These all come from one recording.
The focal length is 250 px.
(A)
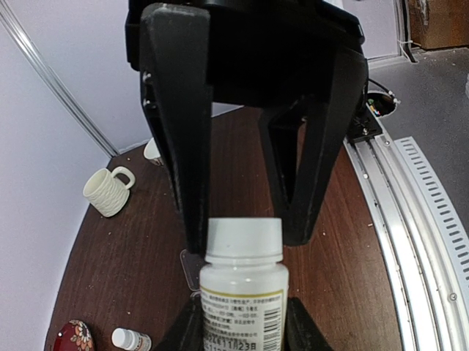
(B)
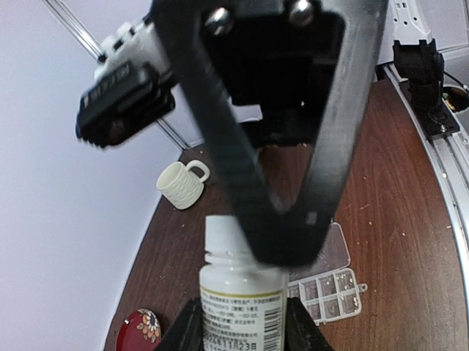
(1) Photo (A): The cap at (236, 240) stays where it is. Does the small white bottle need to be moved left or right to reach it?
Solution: right
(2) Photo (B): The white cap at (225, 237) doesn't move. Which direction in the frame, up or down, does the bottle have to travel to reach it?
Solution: up
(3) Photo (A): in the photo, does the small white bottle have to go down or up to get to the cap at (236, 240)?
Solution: up
